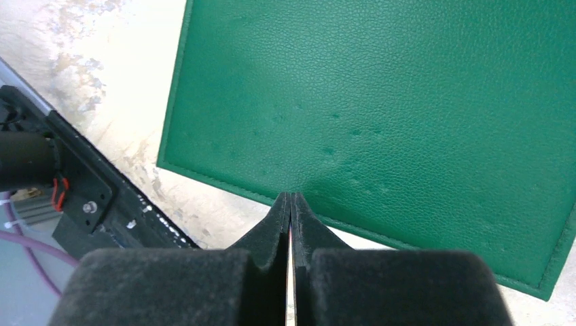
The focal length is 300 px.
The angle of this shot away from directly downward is 18°.
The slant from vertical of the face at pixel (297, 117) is 89°.
